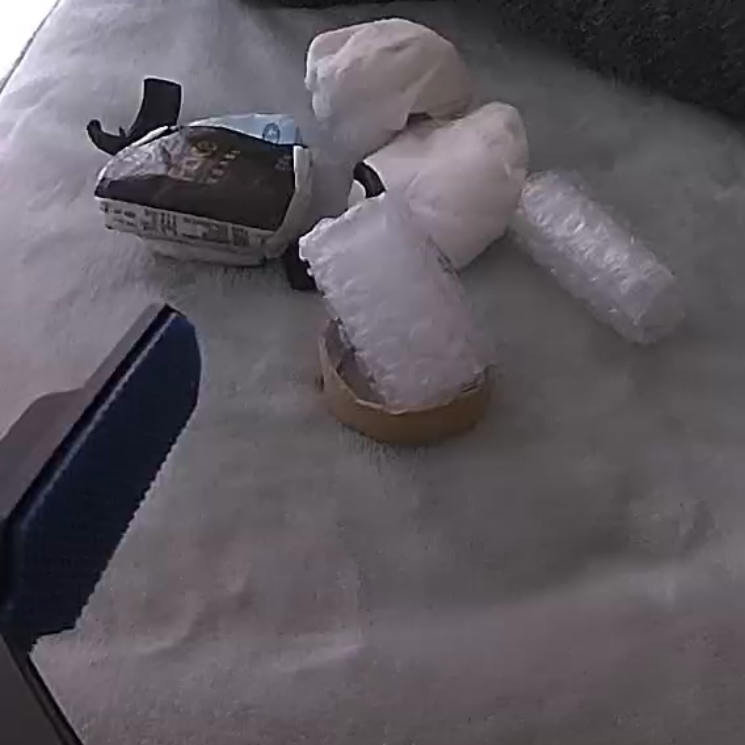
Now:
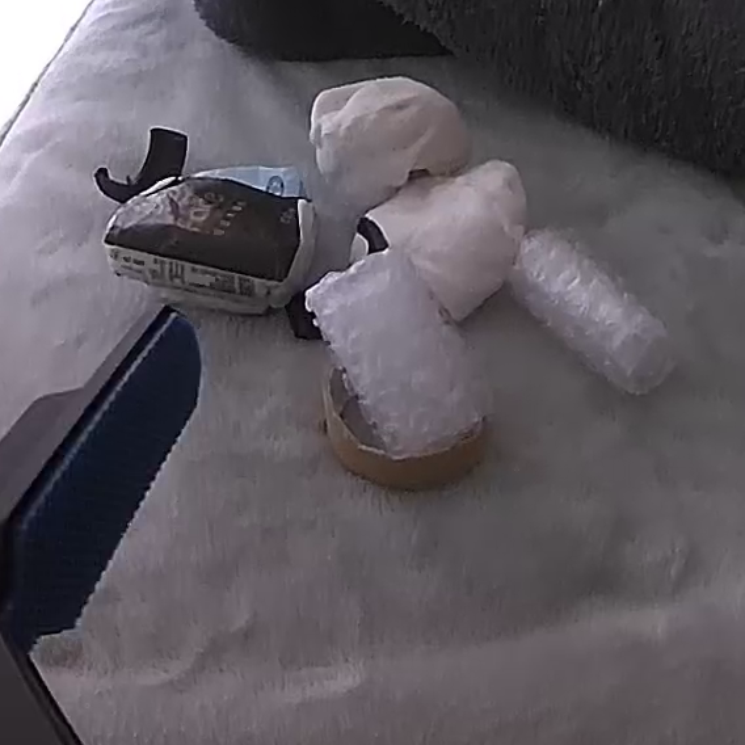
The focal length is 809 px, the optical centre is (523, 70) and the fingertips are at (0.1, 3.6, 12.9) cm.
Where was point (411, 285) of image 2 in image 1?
[408, 231]
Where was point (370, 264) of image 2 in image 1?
[366, 209]
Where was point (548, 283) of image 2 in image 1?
[552, 229]
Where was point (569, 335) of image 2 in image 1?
[574, 282]
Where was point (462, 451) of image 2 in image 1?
[463, 405]
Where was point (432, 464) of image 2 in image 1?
[432, 419]
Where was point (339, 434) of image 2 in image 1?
[336, 389]
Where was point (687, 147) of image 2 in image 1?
[696, 89]
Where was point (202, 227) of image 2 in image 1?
[195, 176]
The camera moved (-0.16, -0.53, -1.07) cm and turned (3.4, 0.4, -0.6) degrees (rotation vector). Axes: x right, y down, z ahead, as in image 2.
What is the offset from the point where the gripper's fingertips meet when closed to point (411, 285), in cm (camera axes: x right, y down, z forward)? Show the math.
Match in image 1: (408, 231)
Lens distortion: too large to triangulate
Depth by eye ~ 24.1 cm
Right of the camera ~ -3.4 cm
Down from the camera ~ 6.6 cm
From the fingertips = (right, down, depth) - fingertips = (-3.4, 6.6, 24.1) - (0.1, 3.6, 12.9) = (-3.5, 3.0, 11.2) cm
Between the fingers? no
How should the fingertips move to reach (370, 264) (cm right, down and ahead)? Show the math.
Match in image 1: (366, 209)
Lens distortion: too large to triangulate
Depth by eye ~ 24.1 cm
Right of the camera ~ -4.7 cm
Down from the camera ~ 6.0 cm
From the fingertips = (right, down, depth) - fingertips = (-4.7, 6.0, 24.1) - (0.1, 3.6, 12.9) = (-4.8, 2.4, 11.2) cm
Between the fingers? no
